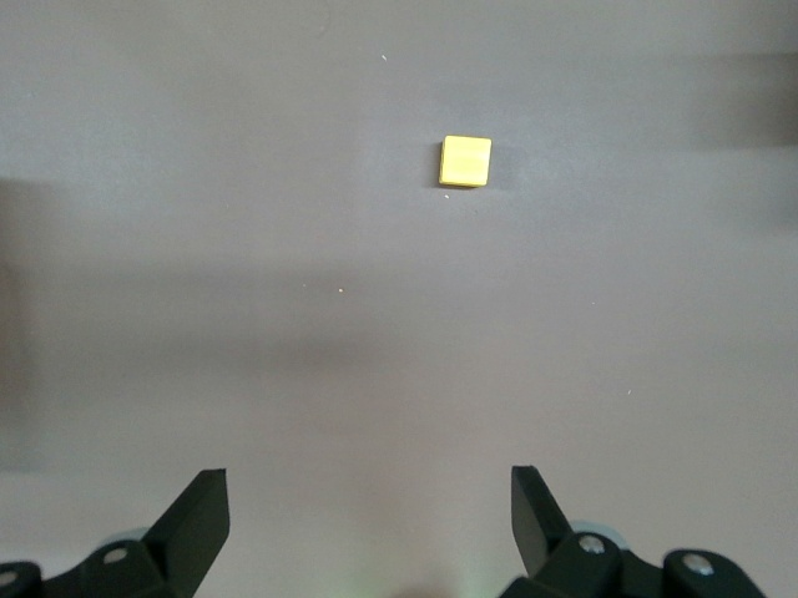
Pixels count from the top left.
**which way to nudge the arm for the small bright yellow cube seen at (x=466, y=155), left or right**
Right.

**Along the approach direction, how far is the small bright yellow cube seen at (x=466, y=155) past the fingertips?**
374 mm.

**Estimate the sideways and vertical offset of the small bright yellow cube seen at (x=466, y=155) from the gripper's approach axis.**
Right 84 mm and up 174 mm.

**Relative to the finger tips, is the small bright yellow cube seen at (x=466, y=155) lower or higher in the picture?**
Higher.

